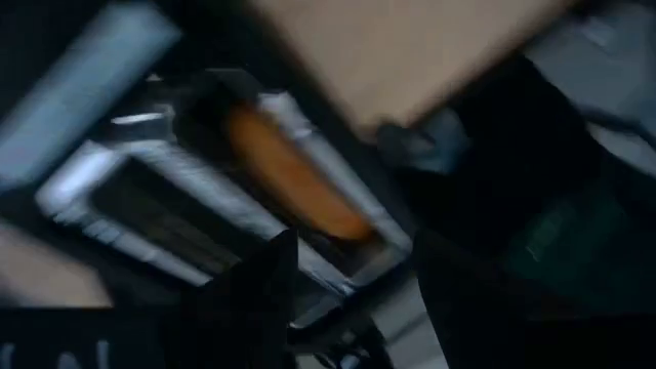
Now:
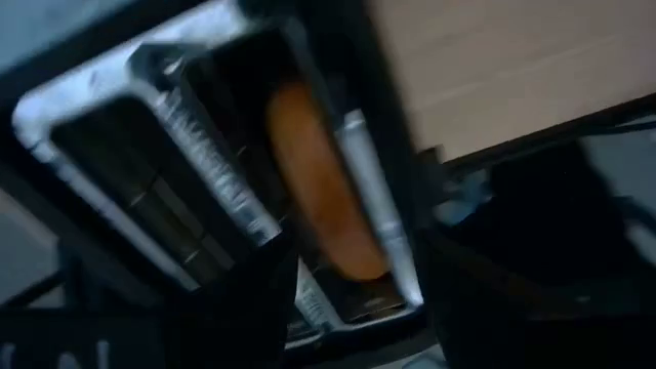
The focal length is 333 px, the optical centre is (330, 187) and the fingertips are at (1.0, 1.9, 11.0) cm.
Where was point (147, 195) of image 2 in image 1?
[170, 232]
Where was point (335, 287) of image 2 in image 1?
[329, 252]
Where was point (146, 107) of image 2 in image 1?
[143, 163]
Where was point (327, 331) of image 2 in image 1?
[335, 287]
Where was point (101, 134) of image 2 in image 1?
[123, 193]
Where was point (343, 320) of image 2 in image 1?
[346, 276]
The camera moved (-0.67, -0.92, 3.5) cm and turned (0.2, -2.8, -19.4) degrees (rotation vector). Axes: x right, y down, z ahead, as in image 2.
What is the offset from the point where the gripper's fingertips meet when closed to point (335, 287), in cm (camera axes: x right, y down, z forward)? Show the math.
In image 1: (329, 252)
Lens distortion: small
Corrected for the turn = (329, 252) rotated by (-0.2, 2.8, 19.4) degrees = (323, 252)
Disparity in y = 252 - 287 = -35 px
Pixels from centre = 252 - 187 = 65 px
Depth = (focal length * move down - pixels from centre * move ahead) / disparity = (333 * (-0.92) - 65 * 3.5) / (-35) = (-306.36 - 227.5) / (-35) = -533.86 / (-35) = 15.3 cm
Right of the camera = (x - centre x) * depth / focal length = (335 - 330) * 15.3 / 333 = 0.2 cm
Down from the camera = (y - centre y) * depth / focal length = (287 - 187) * 15.3 / 333 = 4.6 cm
Offset = (right, down, depth) - fingertips = (0.2, 4.6, 15.3) - (1.0, 1.9, 11.0) = (-0.8, 2.7, 4.3) cm
Would the fingertips close on that exact spot? no
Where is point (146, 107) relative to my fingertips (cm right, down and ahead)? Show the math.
In image 1: (143, 163)
Lens distortion: small
Corrected for the turn = (143, 163) rotated by (-0.2, 2.8, 19.4) degrees = (181, 108)
Disparity in x = 181 - 146 = 35 px
Pixels from centre = 181 - 330 = -149 px
Depth = (focal length * move right - pixels from centre * move ahead) / disparity = (333 * (-0.67) - (-149) * 3.5) / 35 = (-223.11 - (-521.5)) / 35 = 298.39 / 35 = 8.5 cm
Right of the camera = (x - centre x) * depth / focal length = (146 - 330) * 8.5 / 333 = -4.7 cm
Down from the camera = (y - centre y) * depth / focal length = (107 - 187) * 8.5 / 333 = -2.0 cm
Offset = (right, down, depth) - fingertips = (-4.7, -2.0, 8.5) - (1.0, 1.9, 11.0) = (-5.7, -3.9, -2.5) cm
Would the fingertips close on that exact spot? no
